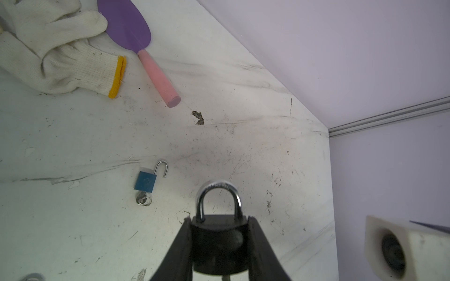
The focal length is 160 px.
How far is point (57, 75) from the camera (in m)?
0.195
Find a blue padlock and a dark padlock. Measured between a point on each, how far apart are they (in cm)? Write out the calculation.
Blue padlock: pixel (146, 180), depth ≈ 22.9 cm
Dark padlock: pixel (219, 231), depth ≈ 8.0 cm
Difference in the image plane ≈ 10.8 cm
Depth difference = 22.9 - 8.0 = 14.9 cm
Distance = √(difference in the image plane² + depth difference²) = √(10.8² + 14.9²) = 18.4 cm
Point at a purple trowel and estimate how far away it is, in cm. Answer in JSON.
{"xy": [129, 30], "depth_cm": 26.7}
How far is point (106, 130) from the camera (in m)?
0.224
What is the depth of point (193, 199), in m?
0.274
